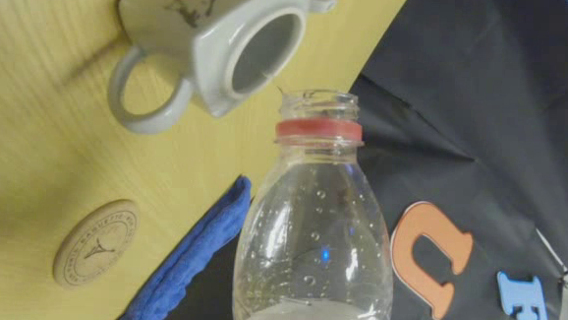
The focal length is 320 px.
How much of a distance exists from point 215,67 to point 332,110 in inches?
2.11

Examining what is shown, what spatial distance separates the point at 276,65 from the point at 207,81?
54 millimetres

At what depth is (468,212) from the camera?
895 mm

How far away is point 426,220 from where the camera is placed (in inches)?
31.77

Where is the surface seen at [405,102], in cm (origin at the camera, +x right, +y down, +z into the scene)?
(41.6, -24.2, 104.1)

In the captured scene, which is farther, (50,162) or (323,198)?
(50,162)

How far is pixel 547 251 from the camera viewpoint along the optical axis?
101.4cm

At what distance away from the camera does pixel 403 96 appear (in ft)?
3.353

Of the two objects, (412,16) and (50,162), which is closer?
(50,162)

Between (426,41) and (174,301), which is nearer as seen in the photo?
(174,301)

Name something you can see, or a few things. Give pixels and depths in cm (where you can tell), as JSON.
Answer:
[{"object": "clear water bottle", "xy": [313, 290]}, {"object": "round coaster", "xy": [95, 243], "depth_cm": 28.2}]

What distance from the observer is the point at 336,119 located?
0.349 ft

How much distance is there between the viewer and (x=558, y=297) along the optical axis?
2.967ft

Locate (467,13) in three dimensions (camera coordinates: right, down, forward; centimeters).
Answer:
(52.3, -54.4, 74.9)

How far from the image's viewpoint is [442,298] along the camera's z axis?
0.688m

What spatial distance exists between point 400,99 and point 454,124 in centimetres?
21.2

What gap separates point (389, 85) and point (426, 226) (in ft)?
1.813

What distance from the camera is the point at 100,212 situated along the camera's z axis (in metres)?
0.264
